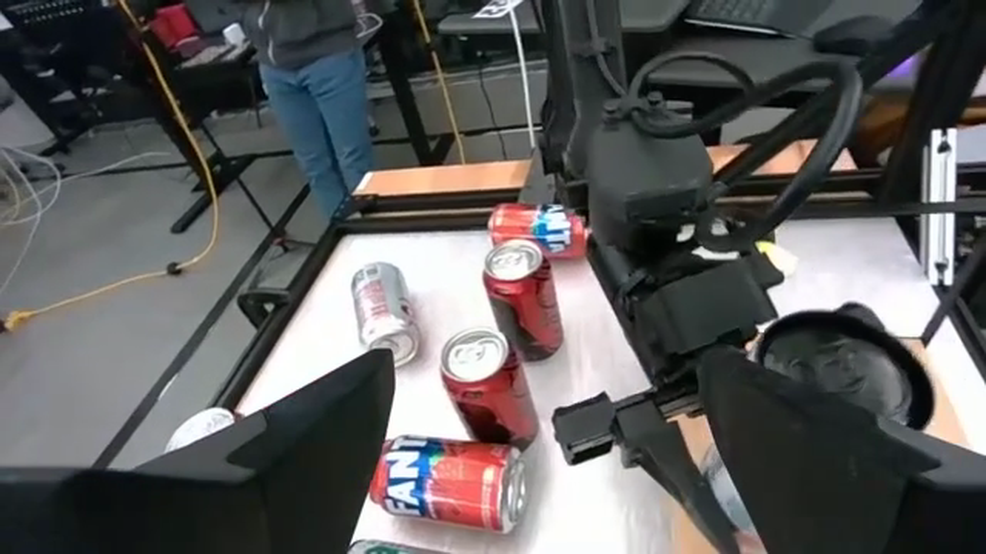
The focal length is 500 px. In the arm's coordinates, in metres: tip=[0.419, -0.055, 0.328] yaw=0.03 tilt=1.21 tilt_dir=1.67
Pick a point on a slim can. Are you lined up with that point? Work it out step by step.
Slim can: pixel (450, 482)
Going straight down, the gripper lands: below the picture
Offset right in the picture ≈ -0.097 m
Offset up in the picture ≈ 0.116 m
Picture right, in the arm's axes = (cos(yaw), sin(yaw)) = (cos(0.03), sin(0.03)) = (1.000, 0.030)
Picture up, in the arm's axes = (-sin(yaw), cos(yaw)) = (-0.030, 1.000)
Move = offset right × picture right + offset up × picture up = -0.097 × (1.000, 0.030) + 0.116 × (-0.030, 1.000) = (-0.100, 0.113) m
Target = tip + move = (0.419, -0.055) + (-0.100, 0.113) = (0.319, 0.058) m
Distance to move = √((-0.100)² + 0.113²) = 0.151 m
Lined up (within 0.02 m)? 0.151 ≥ 0.02, so no
